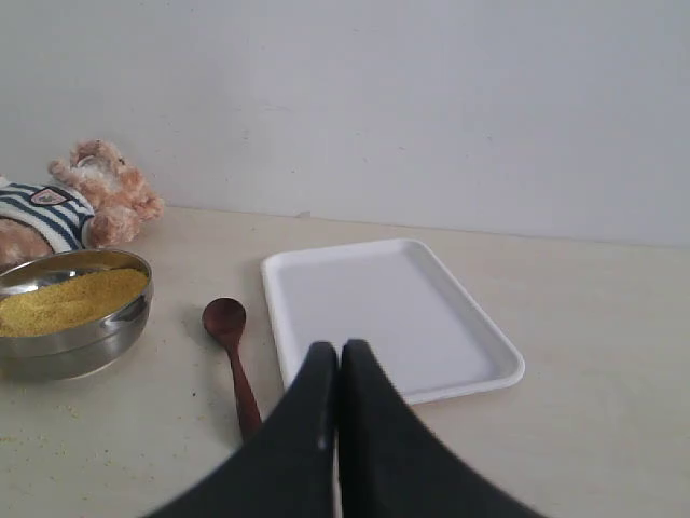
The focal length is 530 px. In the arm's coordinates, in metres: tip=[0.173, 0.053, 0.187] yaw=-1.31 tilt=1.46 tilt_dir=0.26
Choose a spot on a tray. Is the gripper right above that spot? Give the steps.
Tray: at (376, 314)
Spot straight below the gripper: below the image
Gap right in the image ≈ 0.031 m
Gap up in the image ≈ 0.342 m
Image right, in the arm's axes = (cos(yaw), sin(yaw)) = (cos(-1.31), sin(-1.31)) = (0.258, -0.966)
Image up, in the arm's axes = (-sin(yaw), cos(yaw)) = (0.966, 0.258)
Move = gap right * image right + gap up * image up = 0.031 * (0.258, -0.966) + 0.342 * (0.966, 0.258) = (0.338, 0.058) m
Target = tip + move = (0.173, 0.053) + (0.338, 0.058) = (0.511, 0.111) m
Distance to move = sqrt(0.338^2 + 0.058^2) = 0.343 m
Lined up (within 0.02 m)? 0.343 >= 0.02, so no
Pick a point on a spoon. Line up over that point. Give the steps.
Spoon: at (232, 355)
Spot straight below the gripper: below the image
Gap right in the image ≈ -0.098 m
Gap up in the image ≈ 0.272 m
Image right, in the arm's axes = (cos(yaw), sin(yaw)) = (cos(-1.31), sin(-1.31)) = (0.258, -0.966)
Image up, in the arm's axes = (-sin(yaw), cos(yaw)) = (0.966, 0.258)
Move = gap right * image right + gap up * image up = -0.098 * (0.258, -0.966) + 0.272 * (0.966, 0.258) = (0.237, 0.165) m
Target = tip + move = (0.173, 0.053) + (0.237, 0.165) = (0.410, 0.218) m
Distance to move = sqrt(0.237^2 + 0.165^2) = 0.289 m
Lined up before moving (within 0.02 m)? 0.289 >= 0.02, so no
